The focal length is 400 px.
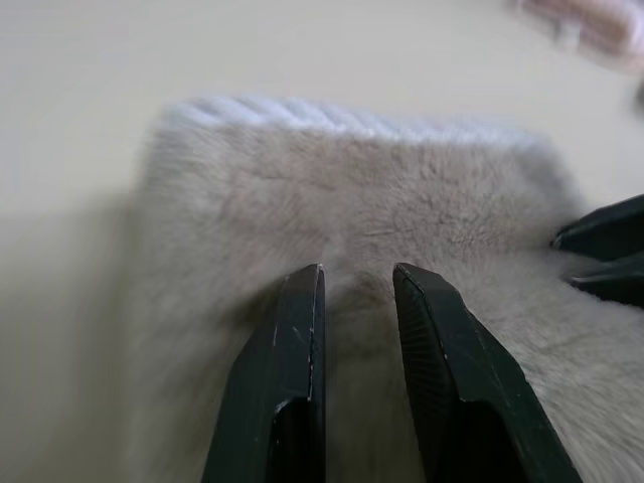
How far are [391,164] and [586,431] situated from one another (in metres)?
0.082

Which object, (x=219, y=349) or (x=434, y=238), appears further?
(x=434, y=238)

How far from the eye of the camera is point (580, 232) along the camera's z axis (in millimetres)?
124

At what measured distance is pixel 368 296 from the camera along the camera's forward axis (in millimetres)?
101

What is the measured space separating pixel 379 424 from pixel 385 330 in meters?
0.022

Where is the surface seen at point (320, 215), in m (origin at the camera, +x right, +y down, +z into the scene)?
(0.000, -0.008, 0.107)

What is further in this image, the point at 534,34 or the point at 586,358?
the point at 534,34

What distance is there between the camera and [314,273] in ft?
0.267

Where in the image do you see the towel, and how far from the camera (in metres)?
(363, 200), 0.114 metres

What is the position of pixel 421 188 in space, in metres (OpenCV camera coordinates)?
(0.030, -0.017, 0.122)

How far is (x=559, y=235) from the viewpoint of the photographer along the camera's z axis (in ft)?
0.420

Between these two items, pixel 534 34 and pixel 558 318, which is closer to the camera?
pixel 558 318

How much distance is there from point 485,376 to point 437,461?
1.8 centimetres

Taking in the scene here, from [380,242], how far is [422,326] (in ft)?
0.133

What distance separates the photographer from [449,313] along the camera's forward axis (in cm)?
7.2

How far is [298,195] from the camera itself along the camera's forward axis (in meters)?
0.106

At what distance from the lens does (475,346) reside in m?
0.066

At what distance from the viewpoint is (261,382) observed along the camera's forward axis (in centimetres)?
6.1
